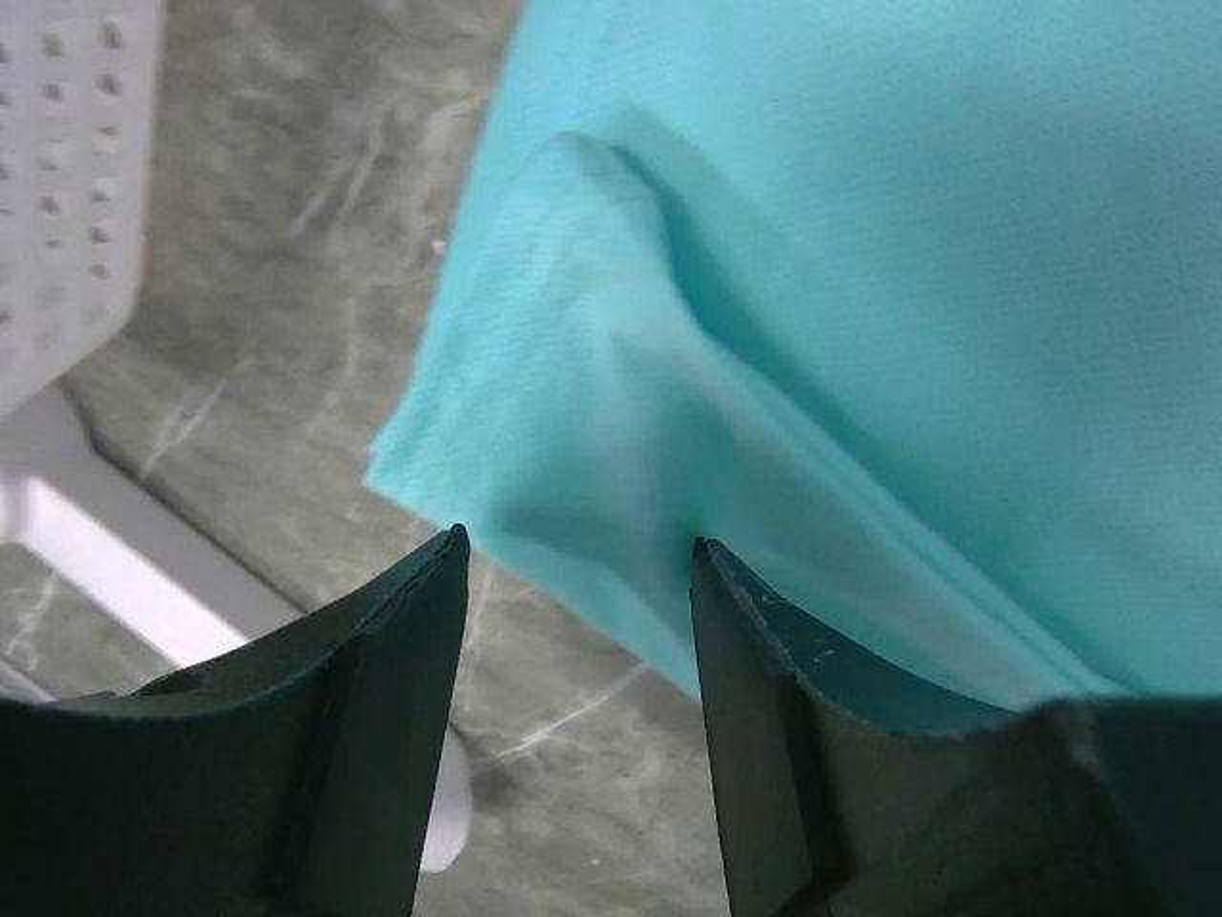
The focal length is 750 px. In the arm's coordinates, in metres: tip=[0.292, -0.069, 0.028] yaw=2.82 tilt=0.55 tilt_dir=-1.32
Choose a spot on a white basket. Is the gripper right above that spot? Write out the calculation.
White basket: at (79, 58)
Spot straight below the gripper: (600, 522)
Offset right in the picture ≈ -0.092 m
Offset up in the picture ≈ 0.089 m
Picture right, in the arm's axes = (cos(yaw), sin(yaw)) = (cos(2.82), sin(2.82)) = (-0.949, 0.316)
Picture up, in the arm's axes = (-sin(yaw), cos(yaw)) = (-0.316, -0.949)
Move = offset right · picture right + offset up · picture up = -0.092 · (-0.949, 0.316) + 0.089 · (-0.316, -0.949) = (0.059, -0.114) m
New position = tip + move = (0.292, -0.069) + (0.059, -0.114) = (0.351, -0.183) m
Length of the move = √(0.059² + (-0.114)²) = 0.128 m
Lined up (within 0.02 m)? 0.128 ≥ 0.02, so no
